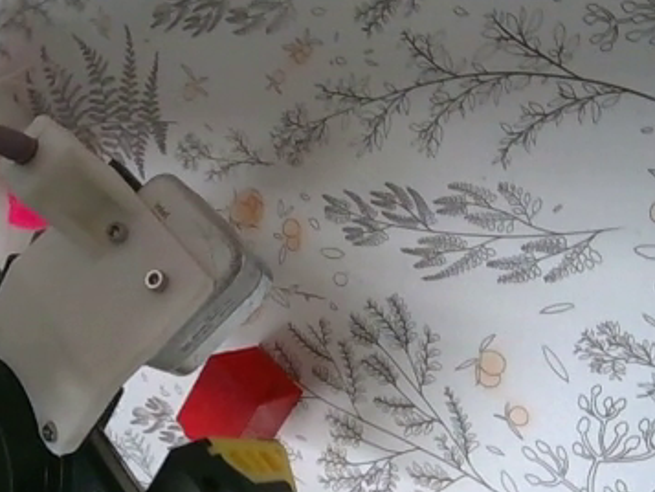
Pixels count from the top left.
1. What's the distance from my viewpoint to the red lego located at x=239, y=393?
29 centimetres
2. Say whether pixel x=237, y=272 sits closer to the lens than pixel x=303, y=459 does.
Yes
3. Depth of pixel x=8, y=248 from the viewer?
36 centimetres
4. Along the viewing direction, how far away is pixel x=169, y=208?
19 centimetres
